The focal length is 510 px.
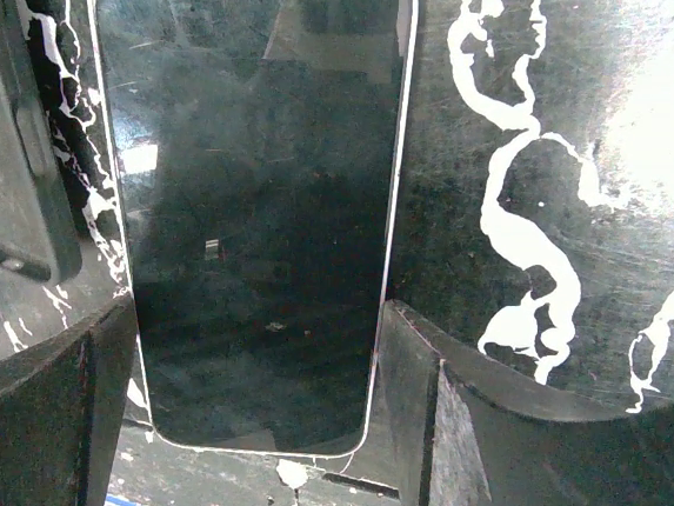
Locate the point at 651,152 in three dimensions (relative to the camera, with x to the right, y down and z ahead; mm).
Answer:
(67, -22, 116)

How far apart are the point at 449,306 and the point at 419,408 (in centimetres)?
4.5

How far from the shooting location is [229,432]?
0.162m

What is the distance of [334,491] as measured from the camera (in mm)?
207

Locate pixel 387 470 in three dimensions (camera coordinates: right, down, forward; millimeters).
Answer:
(18, 79, 189)

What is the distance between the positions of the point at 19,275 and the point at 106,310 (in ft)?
0.345

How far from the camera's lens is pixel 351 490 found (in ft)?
0.667

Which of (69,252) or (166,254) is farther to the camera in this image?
(69,252)

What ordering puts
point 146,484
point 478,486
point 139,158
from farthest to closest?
point 146,484 → point 139,158 → point 478,486

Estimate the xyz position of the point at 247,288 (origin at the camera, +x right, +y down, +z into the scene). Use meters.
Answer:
(-0.025, 0.010, 0.139)

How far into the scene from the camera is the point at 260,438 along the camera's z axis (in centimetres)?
16.3

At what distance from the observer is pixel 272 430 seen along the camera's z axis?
0.162 m

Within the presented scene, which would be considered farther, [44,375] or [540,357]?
[540,357]

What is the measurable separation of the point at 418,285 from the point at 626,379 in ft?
0.195

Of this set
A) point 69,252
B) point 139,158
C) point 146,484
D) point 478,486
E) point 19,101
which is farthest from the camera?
point 146,484

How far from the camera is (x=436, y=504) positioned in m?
0.100

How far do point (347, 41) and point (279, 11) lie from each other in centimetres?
1.6

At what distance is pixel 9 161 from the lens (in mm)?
168

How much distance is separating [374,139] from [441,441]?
68mm

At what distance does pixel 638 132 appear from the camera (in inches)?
4.54

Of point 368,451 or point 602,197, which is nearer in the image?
point 602,197

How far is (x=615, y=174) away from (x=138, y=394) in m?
0.192

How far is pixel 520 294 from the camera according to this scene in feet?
0.463
